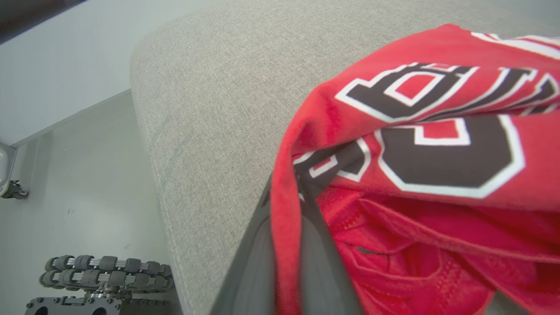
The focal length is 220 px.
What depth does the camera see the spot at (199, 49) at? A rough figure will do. approx. 11 in
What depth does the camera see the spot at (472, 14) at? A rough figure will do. approx. 9 in
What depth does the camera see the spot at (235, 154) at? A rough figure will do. approx. 7 in
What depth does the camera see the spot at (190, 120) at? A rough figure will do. approx. 8 in
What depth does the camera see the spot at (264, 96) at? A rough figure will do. approx. 8 in
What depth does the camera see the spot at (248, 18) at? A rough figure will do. approx. 12 in
